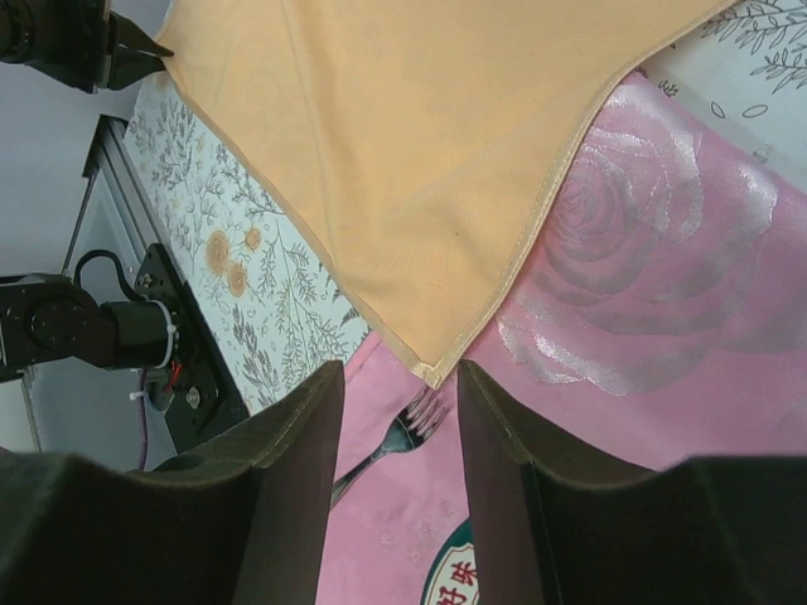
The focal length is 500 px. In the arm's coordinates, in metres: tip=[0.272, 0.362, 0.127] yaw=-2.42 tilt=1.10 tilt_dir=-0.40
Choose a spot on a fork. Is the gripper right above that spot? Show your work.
Fork: at (421, 416)
Where the gripper would land: (546, 359)
Error right in the picture ~ -0.076 m
Error up in the picture ~ -0.034 m
Picture right, in the arm's axes = (cos(yaw), sin(yaw)) = (cos(-2.42), sin(-2.42)) = (-0.751, -0.661)
Picture up, in the arm's axes = (-sin(yaw), cos(yaw)) = (0.661, -0.751)
Move = error right * picture right + error up * picture up = -0.076 * (-0.751, -0.661) + (-0.034) * (0.661, -0.751) = (0.035, 0.076) m
New position = tip + move = (0.272, 0.362) + (0.035, 0.076) = (0.307, 0.438) m
Length of the move = sqrt(0.035**2 + 0.076**2) = 0.084 m
Lined up (within 0.02 m)? 0.084 >= 0.02, so no
